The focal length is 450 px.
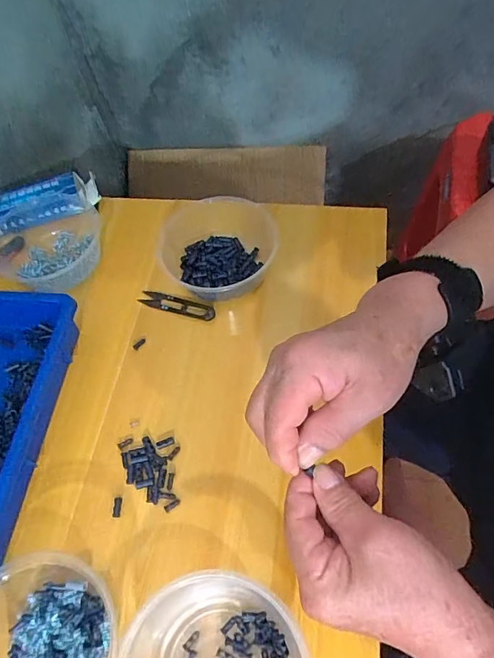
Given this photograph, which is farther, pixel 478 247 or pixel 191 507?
pixel 191 507

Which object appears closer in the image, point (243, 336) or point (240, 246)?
point (243, 336)

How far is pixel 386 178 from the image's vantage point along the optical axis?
103.8 cm

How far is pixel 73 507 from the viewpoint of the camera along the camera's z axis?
0.434 m

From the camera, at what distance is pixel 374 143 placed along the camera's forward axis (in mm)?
959

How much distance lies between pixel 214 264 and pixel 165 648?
400 mm

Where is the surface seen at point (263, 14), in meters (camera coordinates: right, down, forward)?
(0.027, -0.518, 0.761)

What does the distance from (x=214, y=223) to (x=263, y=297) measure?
0.377ft

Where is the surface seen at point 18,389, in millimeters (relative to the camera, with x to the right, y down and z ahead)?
(-257, 68, 494)

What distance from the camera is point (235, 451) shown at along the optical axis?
0.451 meters

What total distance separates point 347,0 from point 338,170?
349mm

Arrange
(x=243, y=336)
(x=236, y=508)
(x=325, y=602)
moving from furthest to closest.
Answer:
(x=243, y=336) → (x=236, y=508) → (x=325, y=602)

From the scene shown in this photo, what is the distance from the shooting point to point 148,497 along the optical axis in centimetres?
43.4

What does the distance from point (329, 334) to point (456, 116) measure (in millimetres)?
843

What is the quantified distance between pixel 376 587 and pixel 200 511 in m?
0.233

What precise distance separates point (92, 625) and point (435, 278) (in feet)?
1.300

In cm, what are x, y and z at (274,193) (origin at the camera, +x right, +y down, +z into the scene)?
(6.7, -32.7, 109.4)

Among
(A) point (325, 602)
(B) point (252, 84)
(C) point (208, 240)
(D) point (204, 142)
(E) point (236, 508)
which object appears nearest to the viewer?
(A) point (325, 602)

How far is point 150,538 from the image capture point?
41.4 centimetres

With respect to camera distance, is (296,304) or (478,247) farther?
(296,304)

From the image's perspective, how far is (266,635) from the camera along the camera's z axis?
0.359 metres

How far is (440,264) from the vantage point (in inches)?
12.20

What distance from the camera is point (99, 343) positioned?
57.6cm
